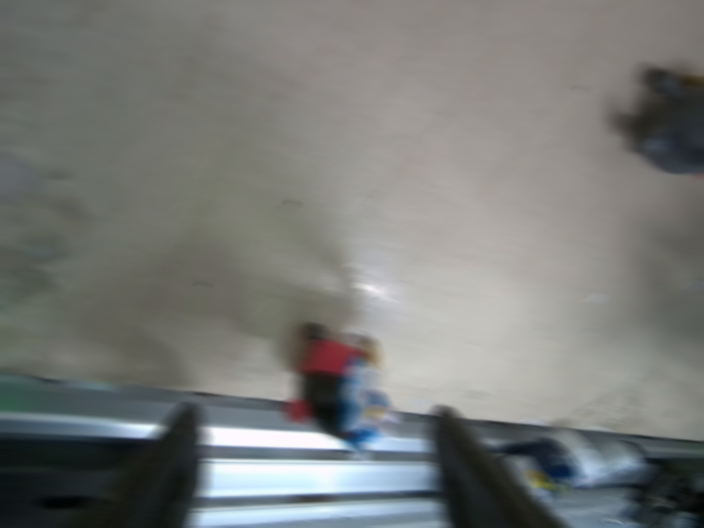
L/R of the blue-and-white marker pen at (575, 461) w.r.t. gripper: right
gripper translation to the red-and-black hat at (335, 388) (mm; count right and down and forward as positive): (+5, -8, +7)
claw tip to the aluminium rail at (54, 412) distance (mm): 90
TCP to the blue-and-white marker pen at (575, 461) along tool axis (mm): 44
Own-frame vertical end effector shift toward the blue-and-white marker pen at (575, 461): down
